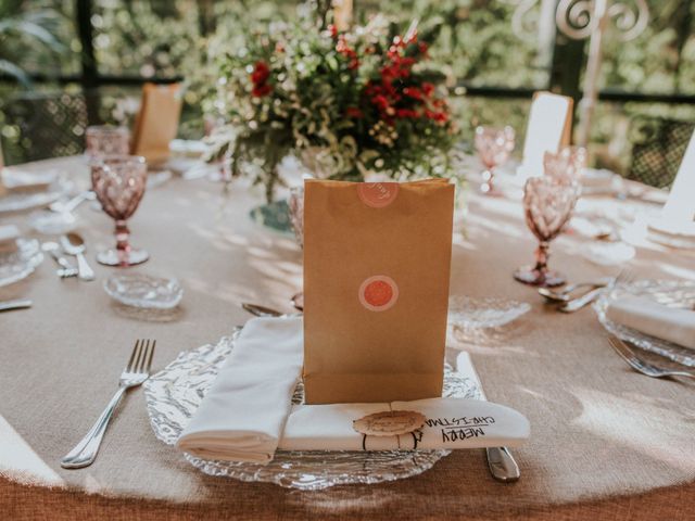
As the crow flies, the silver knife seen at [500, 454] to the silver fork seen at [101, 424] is thirty-eight centimetres.
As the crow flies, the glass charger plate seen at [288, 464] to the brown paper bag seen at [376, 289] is nineteen centimetres.
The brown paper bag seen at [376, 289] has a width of fourteen centimetres.
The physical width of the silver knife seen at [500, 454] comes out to two centimetres.
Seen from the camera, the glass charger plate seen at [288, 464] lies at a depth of eighty-five centimetres.
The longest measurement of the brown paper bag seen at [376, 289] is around twenty-one centimetres.
